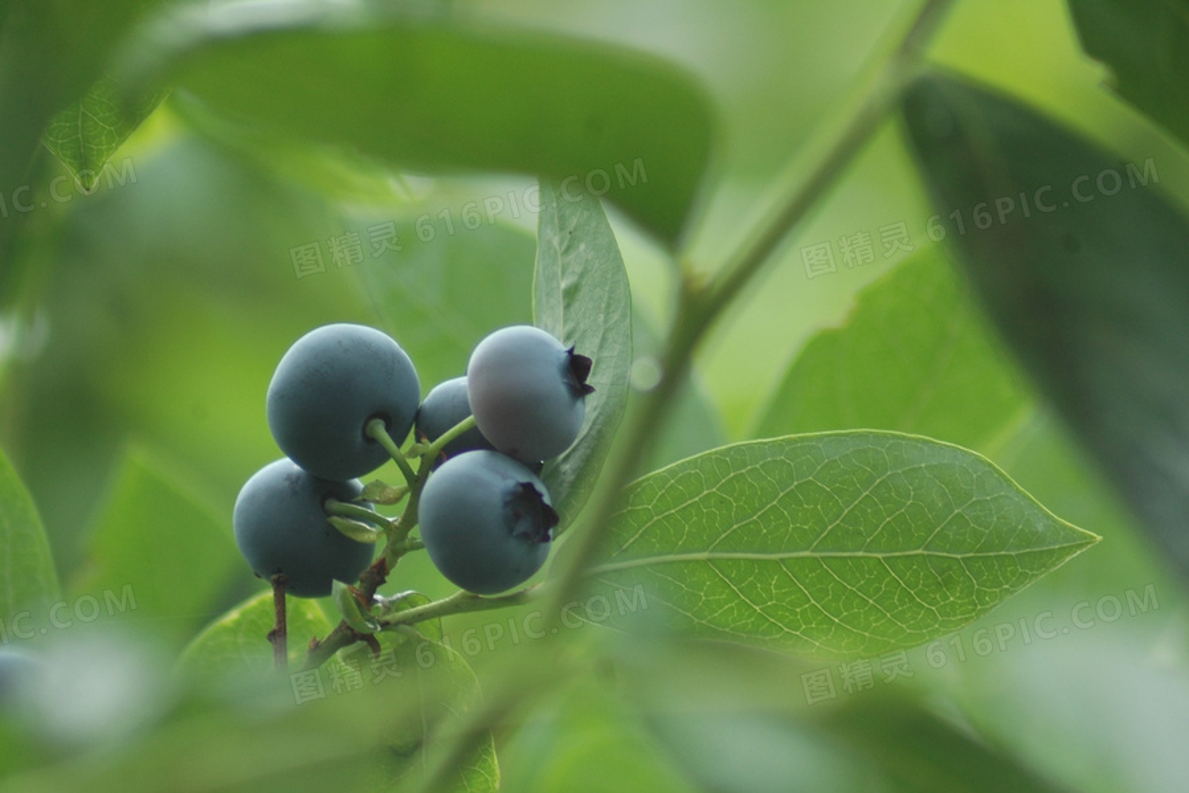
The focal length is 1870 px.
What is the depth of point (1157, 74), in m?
0.154
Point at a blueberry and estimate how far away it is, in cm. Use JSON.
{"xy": [340, 399], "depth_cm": 17.2}
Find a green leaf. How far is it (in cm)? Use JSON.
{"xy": [833, 543], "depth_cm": 16.4}
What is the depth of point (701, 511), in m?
0.166
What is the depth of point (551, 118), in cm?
12.9
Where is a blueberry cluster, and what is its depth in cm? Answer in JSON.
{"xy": [452, 478], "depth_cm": 16.3}
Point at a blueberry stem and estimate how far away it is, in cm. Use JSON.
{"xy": [460, 605], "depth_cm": 16.9}
